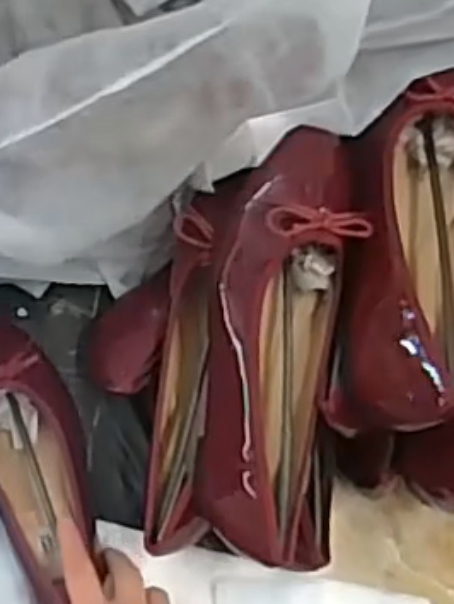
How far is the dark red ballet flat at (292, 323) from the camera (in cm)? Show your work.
Edges: (305, 129), (253, 560)
True span ≈ 26.6 cm
Span in the image = sqrt((305 - 253)^2 + (560 - 129)^2) = 434 px
Focal length ≈ 950 px
Depth = focal length * true span / span in the image = 950 * 26.6 / 434 = 58.2 cm
